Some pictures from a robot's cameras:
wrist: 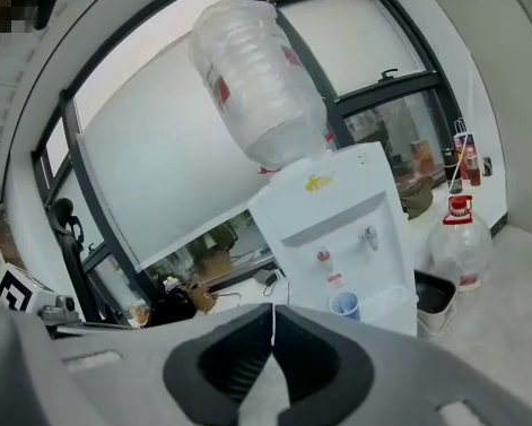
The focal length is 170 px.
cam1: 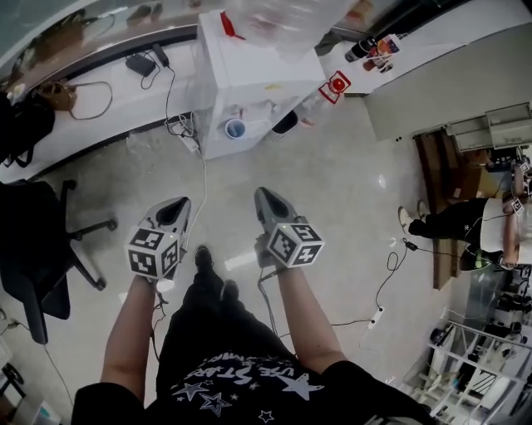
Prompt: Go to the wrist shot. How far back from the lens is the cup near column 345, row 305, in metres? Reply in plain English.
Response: 0.368 metres, roughly.

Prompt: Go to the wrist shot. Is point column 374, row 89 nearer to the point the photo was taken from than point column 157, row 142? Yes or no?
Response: yes

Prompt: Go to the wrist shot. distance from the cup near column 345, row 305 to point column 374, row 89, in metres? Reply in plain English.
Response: I get 1.089 metres.

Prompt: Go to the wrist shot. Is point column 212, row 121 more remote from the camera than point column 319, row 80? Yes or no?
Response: yes

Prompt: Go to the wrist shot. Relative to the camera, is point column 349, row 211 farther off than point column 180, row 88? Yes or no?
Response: no

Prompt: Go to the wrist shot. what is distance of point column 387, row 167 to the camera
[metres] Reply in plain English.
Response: Roughly 0.301 metres.

